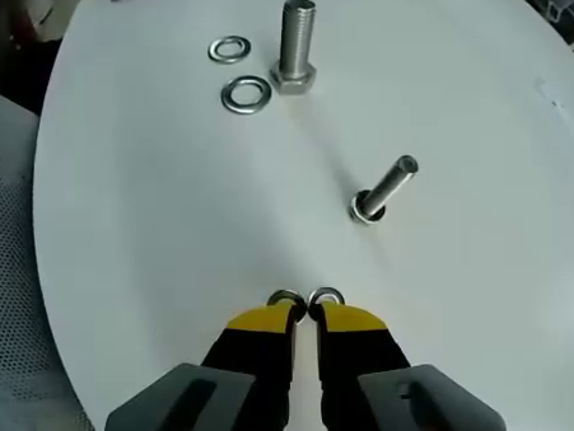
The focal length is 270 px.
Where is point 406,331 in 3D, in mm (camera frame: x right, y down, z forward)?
(67, 68, 134)

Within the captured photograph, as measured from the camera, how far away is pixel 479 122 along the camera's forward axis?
0.182 m

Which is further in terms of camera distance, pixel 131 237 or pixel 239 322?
pixel 131 237

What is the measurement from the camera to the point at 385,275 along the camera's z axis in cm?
14.3

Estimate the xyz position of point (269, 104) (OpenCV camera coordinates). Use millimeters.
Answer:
(-13, -75, 172)

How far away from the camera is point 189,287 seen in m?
0.136

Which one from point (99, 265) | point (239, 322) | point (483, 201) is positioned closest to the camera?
point (239, 322)

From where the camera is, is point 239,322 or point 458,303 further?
point 458,303

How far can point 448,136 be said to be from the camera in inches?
6.84

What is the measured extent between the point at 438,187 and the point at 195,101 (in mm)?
179

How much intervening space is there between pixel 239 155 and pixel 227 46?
0.110m

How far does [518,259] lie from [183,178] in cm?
24.5

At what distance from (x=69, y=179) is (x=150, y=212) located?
0.082 metres

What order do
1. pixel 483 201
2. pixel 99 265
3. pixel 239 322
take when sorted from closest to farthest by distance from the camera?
pixel 239 322
pixel 99 265
pixel 483 201

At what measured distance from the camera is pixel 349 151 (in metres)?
0.164

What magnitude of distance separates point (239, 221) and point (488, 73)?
0.302 metres

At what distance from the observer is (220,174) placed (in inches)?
6.13

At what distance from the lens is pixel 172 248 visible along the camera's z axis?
142mm

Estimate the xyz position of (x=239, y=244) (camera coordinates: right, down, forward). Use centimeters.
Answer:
(-2.5, 1.6, 14.5)

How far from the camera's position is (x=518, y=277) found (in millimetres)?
144

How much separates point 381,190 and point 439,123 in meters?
0.113

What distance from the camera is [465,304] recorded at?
13.9cm
